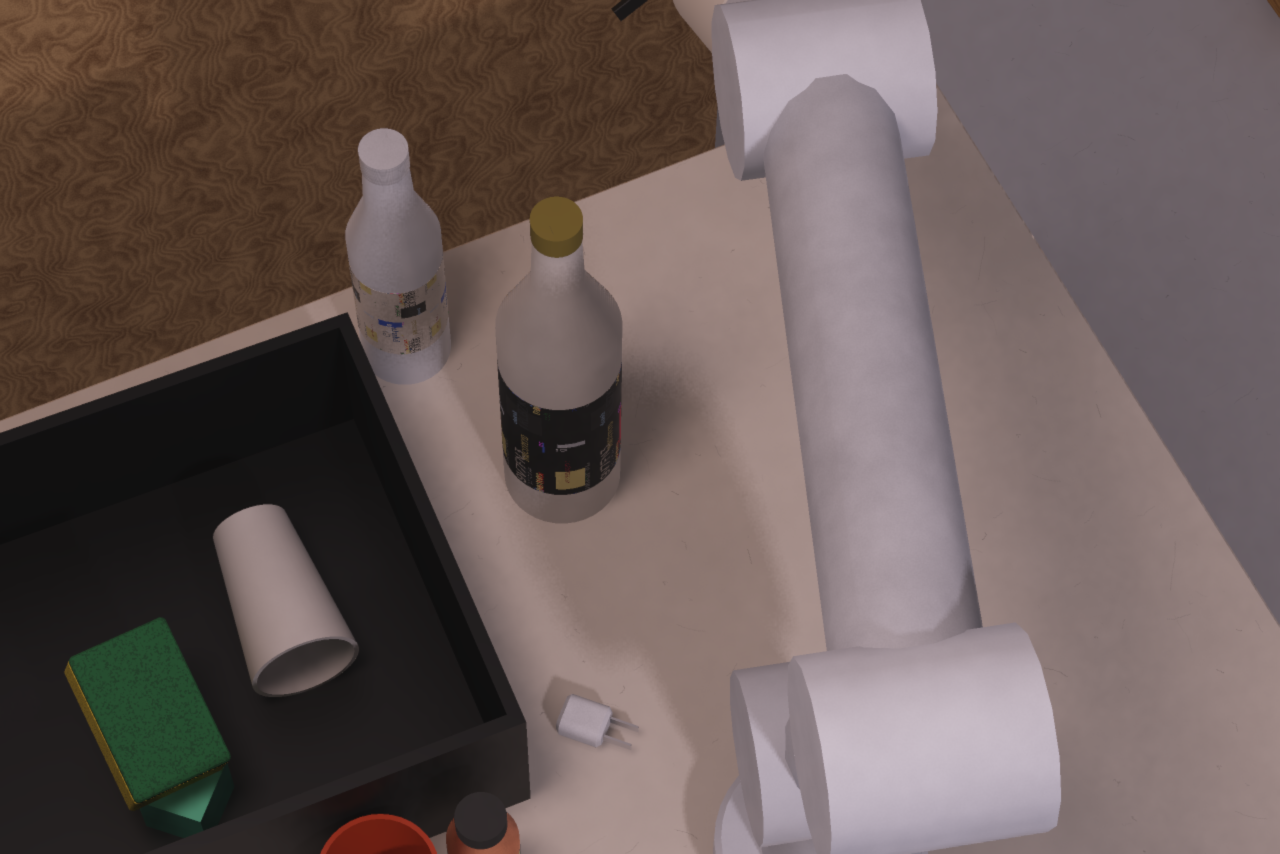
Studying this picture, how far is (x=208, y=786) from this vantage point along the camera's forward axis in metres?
1.67

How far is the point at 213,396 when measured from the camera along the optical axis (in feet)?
5.74

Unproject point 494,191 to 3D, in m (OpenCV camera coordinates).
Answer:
(-0.130, -0.210, 2.497)

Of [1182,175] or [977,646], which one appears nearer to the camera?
[977,646]

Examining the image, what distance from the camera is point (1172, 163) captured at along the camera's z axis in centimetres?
273.7

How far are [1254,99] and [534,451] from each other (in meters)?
1.29

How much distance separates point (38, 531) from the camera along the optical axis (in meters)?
1.80

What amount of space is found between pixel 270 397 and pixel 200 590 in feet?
0.43

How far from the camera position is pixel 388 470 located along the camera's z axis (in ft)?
5.76

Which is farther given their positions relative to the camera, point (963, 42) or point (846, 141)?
point (963, 42)

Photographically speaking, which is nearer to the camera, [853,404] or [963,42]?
[853,404]

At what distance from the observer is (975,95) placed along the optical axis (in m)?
2.77

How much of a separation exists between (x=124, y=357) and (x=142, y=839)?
83.1 cm

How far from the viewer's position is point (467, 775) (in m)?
1.65

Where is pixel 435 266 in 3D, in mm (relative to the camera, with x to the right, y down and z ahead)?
(-129, -101, 1760)

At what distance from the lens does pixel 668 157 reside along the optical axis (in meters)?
2.58

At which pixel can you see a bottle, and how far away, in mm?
(482,827), 1588 mm

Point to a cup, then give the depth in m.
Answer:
(280, 604), 1.704 m

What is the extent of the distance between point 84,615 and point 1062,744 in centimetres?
62.1
